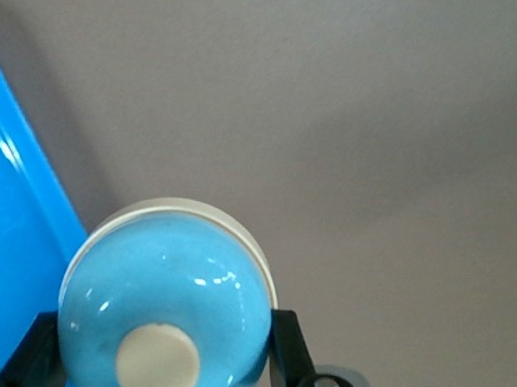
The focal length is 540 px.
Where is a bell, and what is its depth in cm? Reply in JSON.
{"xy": [164, 318], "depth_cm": 12.8}
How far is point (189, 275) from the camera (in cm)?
13.1
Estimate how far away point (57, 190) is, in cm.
27.7
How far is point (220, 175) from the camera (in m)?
0.308
